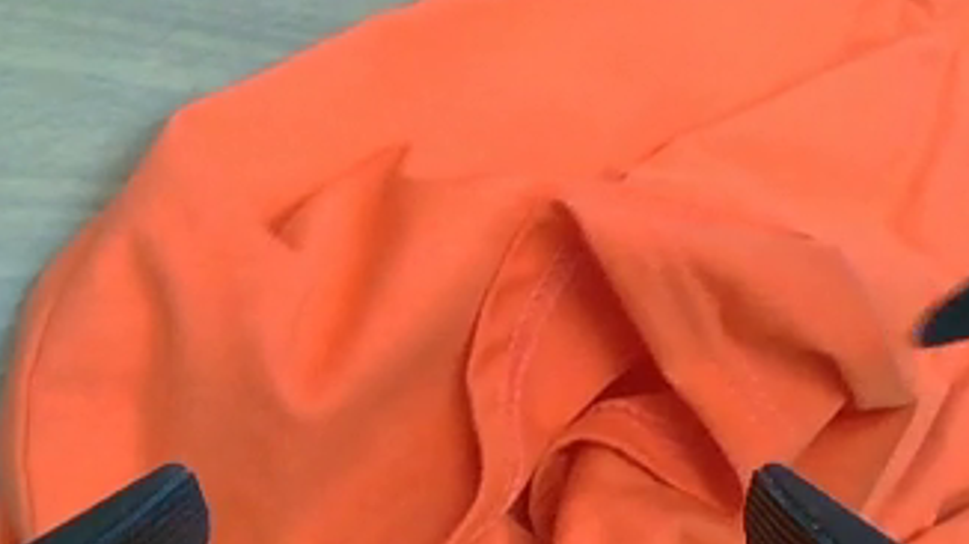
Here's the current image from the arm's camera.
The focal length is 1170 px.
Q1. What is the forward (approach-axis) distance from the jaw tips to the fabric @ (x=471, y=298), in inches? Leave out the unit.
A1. 4.3

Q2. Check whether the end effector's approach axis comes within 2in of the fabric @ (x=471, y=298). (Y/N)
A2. N

